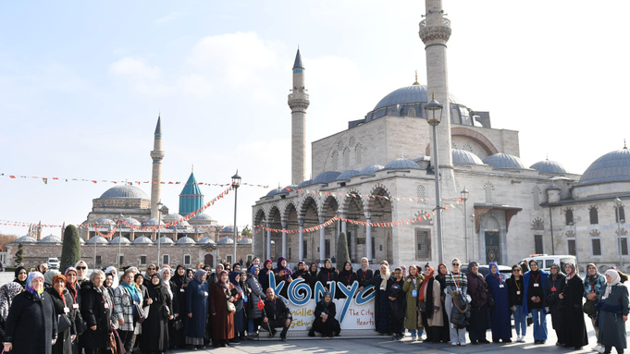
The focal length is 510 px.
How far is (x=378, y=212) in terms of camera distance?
3385 centimetres

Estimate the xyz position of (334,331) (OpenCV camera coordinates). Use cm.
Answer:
(36, 287, 947)

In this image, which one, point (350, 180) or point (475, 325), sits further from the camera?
point (350, 180)

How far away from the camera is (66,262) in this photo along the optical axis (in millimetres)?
24339

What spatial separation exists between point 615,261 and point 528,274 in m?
27.9

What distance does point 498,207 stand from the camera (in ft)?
108

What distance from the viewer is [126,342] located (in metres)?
7.28

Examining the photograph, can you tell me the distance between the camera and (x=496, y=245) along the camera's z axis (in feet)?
111

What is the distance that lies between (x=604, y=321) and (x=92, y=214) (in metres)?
71.1

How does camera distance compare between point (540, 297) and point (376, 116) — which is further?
point (376, 116)

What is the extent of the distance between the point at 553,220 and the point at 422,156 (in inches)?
390

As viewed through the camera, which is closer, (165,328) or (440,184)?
(165,328)

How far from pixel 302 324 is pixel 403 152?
1110 inches

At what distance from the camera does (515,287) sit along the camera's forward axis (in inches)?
363

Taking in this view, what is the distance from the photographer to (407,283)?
9.48 metres

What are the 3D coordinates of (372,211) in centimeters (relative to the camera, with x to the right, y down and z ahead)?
(364, 219, 3268)

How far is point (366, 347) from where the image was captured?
8.57 m

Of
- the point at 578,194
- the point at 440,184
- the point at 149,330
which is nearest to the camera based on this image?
the point at 149,330

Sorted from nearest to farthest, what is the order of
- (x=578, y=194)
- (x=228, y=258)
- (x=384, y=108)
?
(x=578, y=194), (x=384, y=108), (x=228, y=258)

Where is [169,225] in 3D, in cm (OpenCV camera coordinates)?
(-1798, 607, 6274)

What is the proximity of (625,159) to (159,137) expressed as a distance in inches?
1890

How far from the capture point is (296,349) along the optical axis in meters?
8.29

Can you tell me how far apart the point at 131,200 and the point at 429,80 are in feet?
179
